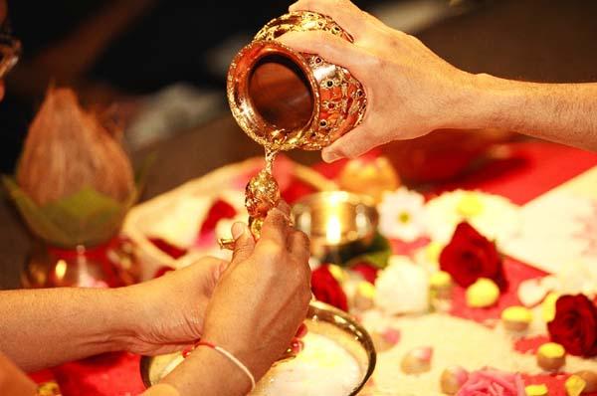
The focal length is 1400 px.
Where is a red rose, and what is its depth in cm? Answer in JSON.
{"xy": [472, 258], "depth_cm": 134.6}
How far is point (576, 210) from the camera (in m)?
1.451
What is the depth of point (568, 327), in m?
1.248
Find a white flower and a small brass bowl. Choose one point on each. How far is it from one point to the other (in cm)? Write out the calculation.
White flower: pixel (474, 213), depth ≈ 144.8 cm
Small brass bowl: pixel (336, 224), depth ≈ 142.1 cm
Gap across the image ≈ 14.3 cm
Depth gap = 144.8 − 142.1 = 2.7 cm
Total distance = √(gap across the image² + depth gap²) = √(14.3² + 2.7²) = 14.6 cm
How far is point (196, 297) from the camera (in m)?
1.210
